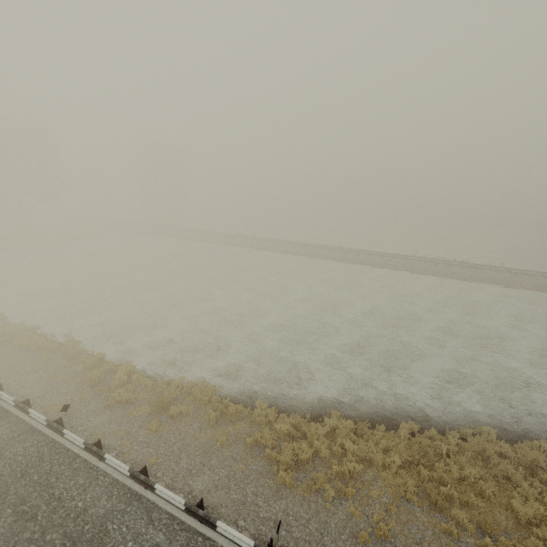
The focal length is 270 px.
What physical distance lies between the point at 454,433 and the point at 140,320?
1864cm

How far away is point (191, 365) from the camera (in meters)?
14.4

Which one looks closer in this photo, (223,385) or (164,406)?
(164,406)

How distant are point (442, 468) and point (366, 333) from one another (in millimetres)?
9443

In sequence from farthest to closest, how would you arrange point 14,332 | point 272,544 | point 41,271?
point 41,271 > point 14,332 > point 272,544

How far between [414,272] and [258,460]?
1068 inches

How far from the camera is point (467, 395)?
12.8 m

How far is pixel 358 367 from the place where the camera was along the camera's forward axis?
14.7m

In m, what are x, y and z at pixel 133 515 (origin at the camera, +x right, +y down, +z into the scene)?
(-3.78, 6.56, 7.40)

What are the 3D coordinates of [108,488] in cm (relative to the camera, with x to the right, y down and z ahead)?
(-487, 632, 805)

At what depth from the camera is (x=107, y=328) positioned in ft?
58.9

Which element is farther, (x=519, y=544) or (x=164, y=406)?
(x=164, y=406)

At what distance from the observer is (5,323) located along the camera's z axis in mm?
16562

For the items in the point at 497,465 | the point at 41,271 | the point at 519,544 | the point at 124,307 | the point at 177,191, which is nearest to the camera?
the point at 519,544

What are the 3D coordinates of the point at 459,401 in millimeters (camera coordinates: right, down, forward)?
(8454, 5811, 12438)

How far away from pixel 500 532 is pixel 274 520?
6.15 metres

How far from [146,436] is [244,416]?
357 centimetres

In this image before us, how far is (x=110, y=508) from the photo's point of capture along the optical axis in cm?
753

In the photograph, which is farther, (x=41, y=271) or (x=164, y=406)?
(x=41, y=271)
